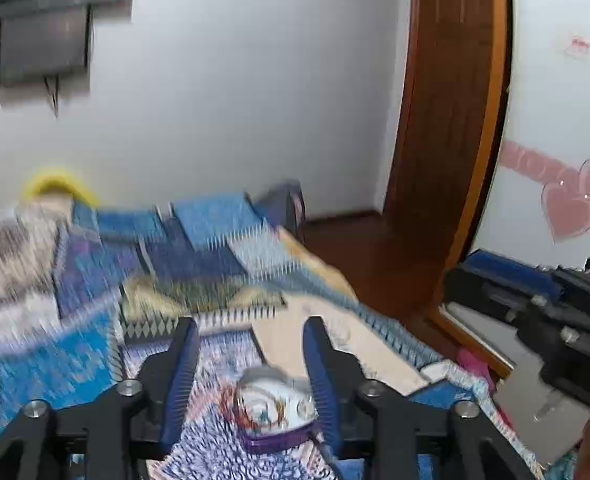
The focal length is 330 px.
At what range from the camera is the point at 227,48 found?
1299mm

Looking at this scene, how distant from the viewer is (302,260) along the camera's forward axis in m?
0.754

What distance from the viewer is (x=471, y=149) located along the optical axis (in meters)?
1.632

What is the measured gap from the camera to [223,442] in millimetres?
267

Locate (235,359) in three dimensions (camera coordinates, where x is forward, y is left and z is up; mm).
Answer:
(370, 70, -145)

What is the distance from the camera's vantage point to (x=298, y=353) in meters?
0.397

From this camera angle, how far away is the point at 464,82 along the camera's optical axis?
61.32 inches

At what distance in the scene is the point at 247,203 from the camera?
0.876 meters

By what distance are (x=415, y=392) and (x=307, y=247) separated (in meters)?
1.591

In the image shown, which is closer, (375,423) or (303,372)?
(375,423)

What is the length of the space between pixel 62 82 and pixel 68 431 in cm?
142.8

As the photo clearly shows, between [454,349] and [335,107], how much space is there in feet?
4.716

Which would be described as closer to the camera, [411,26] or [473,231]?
[473,231]

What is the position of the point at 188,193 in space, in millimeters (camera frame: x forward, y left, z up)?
(1523, 518, 231)

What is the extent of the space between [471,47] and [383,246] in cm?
140.1

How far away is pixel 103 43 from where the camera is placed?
97.7cm

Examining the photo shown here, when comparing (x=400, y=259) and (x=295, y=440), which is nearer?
(x=295, y=440)
